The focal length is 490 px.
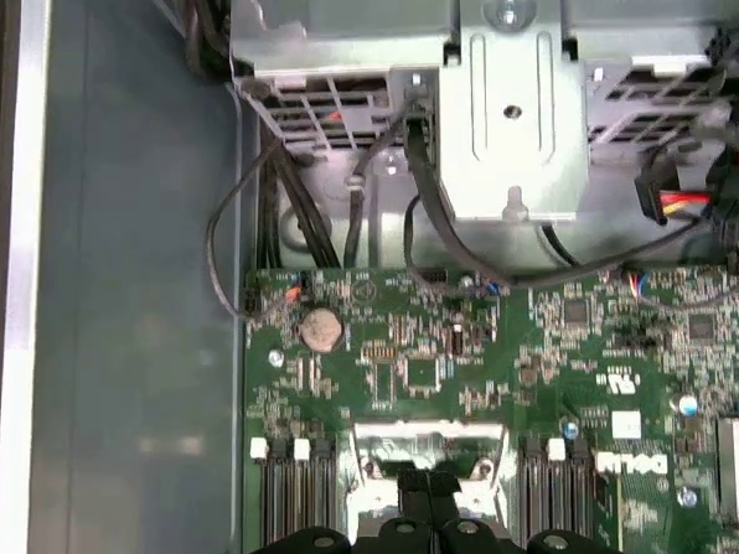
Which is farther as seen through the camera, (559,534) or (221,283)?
(221,283)

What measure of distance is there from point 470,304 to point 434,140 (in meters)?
0.090

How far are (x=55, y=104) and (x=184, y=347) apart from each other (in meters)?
0.099

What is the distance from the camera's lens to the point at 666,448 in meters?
0.226

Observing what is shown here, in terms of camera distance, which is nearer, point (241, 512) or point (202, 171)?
point (202, 171)

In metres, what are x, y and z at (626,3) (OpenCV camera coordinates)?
(0.086, -0.091, 0.160)

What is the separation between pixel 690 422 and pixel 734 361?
0.119ft

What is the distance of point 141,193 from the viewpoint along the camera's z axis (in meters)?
0.162

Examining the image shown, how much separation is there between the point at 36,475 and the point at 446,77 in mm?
161

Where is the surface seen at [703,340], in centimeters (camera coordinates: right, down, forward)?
(15.8, 3.0, 22.8)

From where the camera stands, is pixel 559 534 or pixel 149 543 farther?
pixel 149 543

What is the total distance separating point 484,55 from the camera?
0.162 metres

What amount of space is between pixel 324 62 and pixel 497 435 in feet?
0.592

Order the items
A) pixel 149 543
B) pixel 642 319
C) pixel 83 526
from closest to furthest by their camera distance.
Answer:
1. pixel 83 526
2. pixel 149 543
3. pixel 642 319

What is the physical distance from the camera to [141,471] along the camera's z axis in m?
0.159

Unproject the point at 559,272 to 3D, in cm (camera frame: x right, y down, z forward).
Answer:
(8.9, -0.2, 22.8)

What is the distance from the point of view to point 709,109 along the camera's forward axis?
19.9cm

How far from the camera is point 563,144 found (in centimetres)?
15.9

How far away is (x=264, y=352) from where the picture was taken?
0.246 m

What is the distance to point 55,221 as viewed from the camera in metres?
0.120

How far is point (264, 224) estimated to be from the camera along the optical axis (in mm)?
263

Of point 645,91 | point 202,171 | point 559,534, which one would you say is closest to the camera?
point 559,534

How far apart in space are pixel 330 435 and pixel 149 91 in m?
0.168
